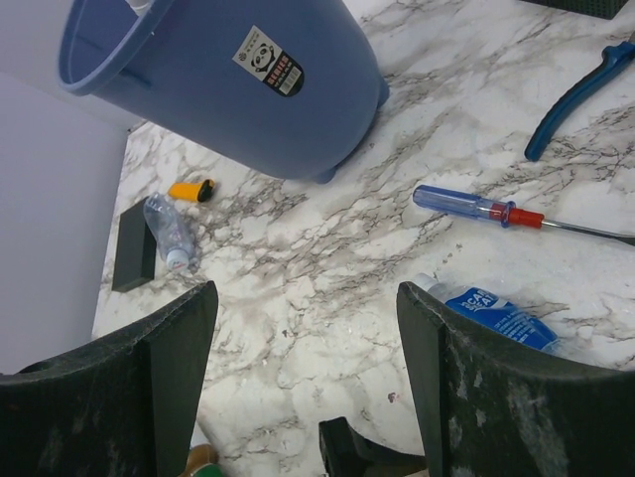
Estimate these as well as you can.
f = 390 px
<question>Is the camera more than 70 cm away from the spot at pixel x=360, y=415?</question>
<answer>no</answer>
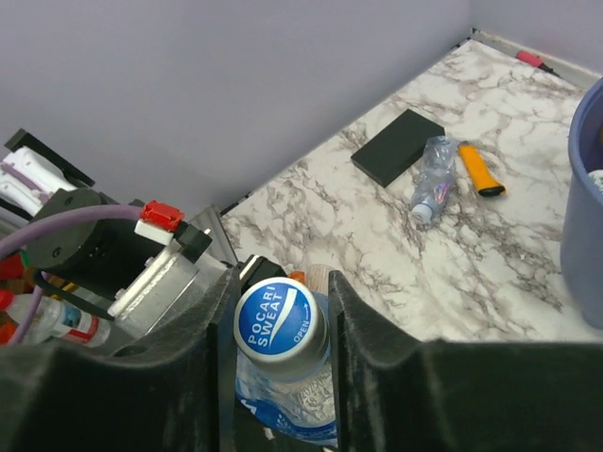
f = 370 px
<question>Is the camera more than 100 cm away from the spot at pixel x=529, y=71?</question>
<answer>no</answer>
